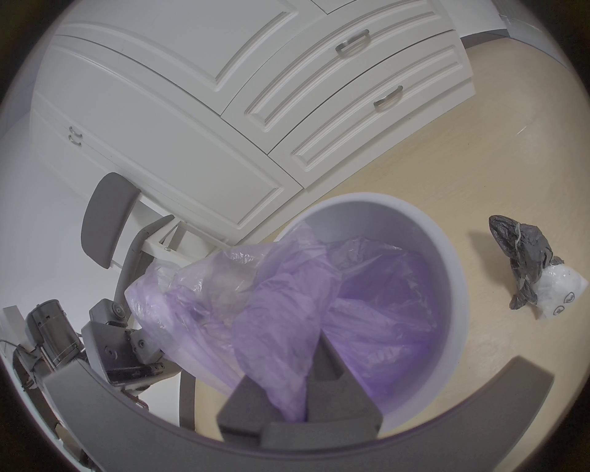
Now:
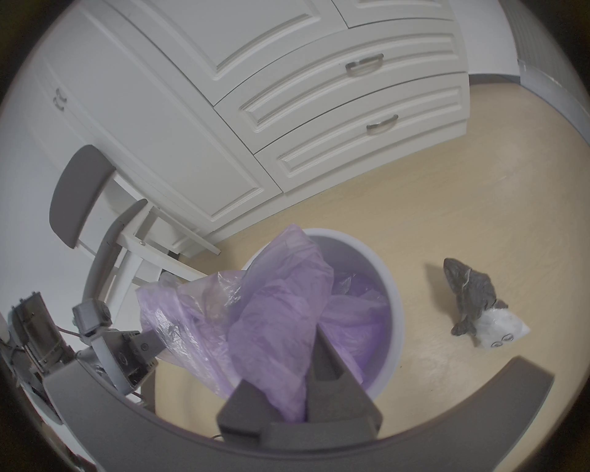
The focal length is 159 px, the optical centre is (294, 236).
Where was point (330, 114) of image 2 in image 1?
[334, 99]
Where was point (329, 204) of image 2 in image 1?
[353, 191]
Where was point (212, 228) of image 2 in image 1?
[240, 236]
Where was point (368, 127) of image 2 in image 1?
[375, 104]
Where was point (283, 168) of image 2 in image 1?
[299, 163]
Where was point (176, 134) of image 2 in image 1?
[191, 149]
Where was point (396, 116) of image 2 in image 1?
[401, 87]
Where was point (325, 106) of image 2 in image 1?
[327, 92]
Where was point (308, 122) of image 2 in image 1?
[314, 111]
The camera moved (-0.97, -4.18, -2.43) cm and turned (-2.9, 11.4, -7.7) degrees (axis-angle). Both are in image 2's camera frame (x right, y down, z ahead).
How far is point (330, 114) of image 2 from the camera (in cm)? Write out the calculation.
Match in image 1: (334, 99)
Lens distortion: too large to triangulate
Depth ≈ 36.9 cm
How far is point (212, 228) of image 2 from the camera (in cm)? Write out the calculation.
Match in image 1: (240, 236)
Lens distortion: too large to triangulate
Depth ≈ 70.7 cm
